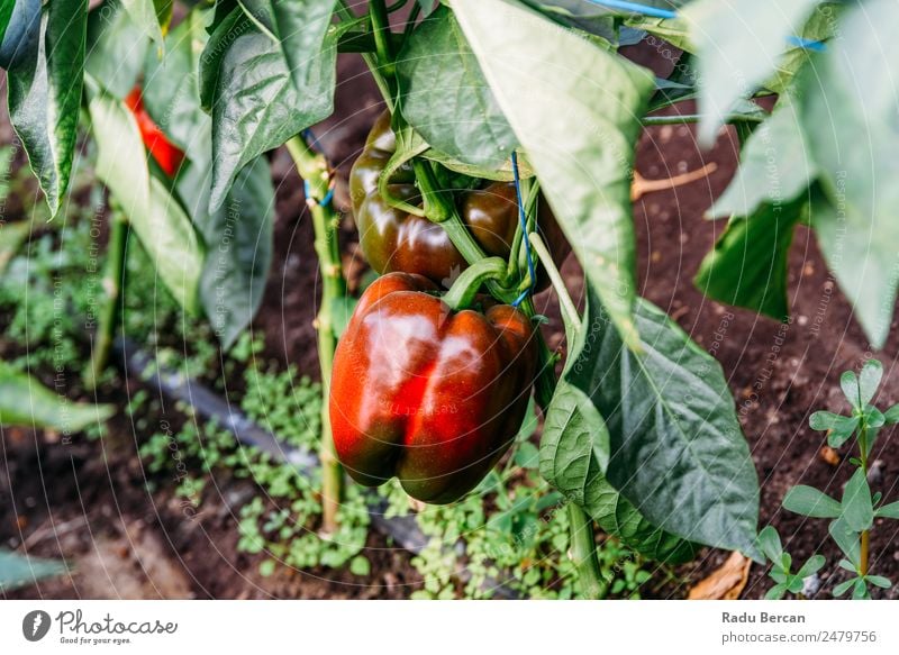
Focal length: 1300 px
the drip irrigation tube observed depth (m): 0.85
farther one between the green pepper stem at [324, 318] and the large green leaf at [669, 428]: green pepper stem
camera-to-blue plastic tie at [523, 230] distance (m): 0.55
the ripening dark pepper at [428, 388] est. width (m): 0.08
